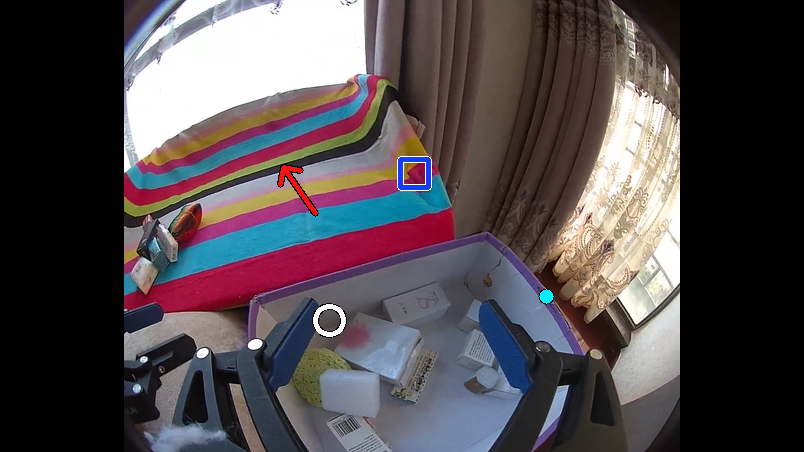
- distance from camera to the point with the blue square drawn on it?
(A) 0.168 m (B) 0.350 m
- B
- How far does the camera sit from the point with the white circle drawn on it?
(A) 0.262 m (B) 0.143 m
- A
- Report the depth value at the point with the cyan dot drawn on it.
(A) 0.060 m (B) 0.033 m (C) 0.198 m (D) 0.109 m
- C
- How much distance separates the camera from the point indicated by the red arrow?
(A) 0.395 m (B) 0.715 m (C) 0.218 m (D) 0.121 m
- A
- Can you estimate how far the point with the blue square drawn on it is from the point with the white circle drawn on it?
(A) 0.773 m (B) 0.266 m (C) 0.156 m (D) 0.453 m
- B
